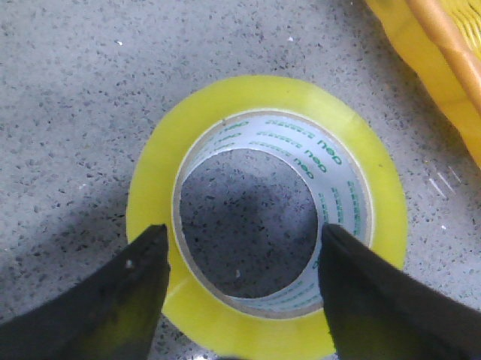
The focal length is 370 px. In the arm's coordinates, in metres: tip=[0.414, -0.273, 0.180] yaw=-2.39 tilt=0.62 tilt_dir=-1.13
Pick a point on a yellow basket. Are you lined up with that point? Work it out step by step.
Yellow basket: at (434, 34)
Where the gripper would land if lowered straight down: (207, 263)
Error right in the image ~ 0.091 m
Error up in the image ~ 0.106 m
Image right, in the arm's axes = (cos(yaw), sin(yaw)) = (cos(-2.39), sin(-2.39)) = (-0.731, -0.683)
Image up, in the arm's axes = (-sin(yaw), cos(yaw)) = (0.683, -0.731)
Move = error right * image right + error up * image up = 0.091 * (-0.731, -0.683) + 0.106 * (0.683, -0.731) = (0.006, -0.140) m
Goal = tip + move = (0.414, -0.273) + (0.006, -0.140) = (0.420, -0.413) m
Length of the move = sqrt(0.006**2 + (-0.140)**2) = 0.140 m
Lined up (within 0.02 m)? 0.140 >= 0.02, so no
